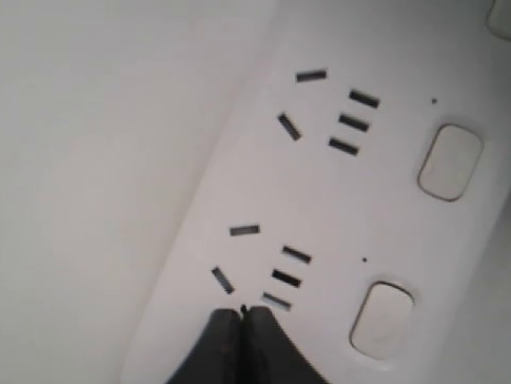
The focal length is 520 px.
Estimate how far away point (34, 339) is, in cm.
15.2
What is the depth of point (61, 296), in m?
0.152
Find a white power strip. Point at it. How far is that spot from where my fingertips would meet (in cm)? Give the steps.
Where the fingertips would meet: at (243, 368), depth ≈ 12.0 cm
White power strip: at (408, 69), depth ≈ 12.3 cm
Forward = object depth - fingertip depth = 12.3 - 12.0 = 0.3 cm
Right of the fingertips ≈ 3.9 cm
Down from the fingertips ≈ -7.0 cm
Straight-line distance = sqrt(forward^2 + right^2 + down^2) = sqrt(0.3^2 + 3.9^2 + (-7.0)^2) = 8.0 cm
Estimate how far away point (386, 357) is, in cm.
12.0
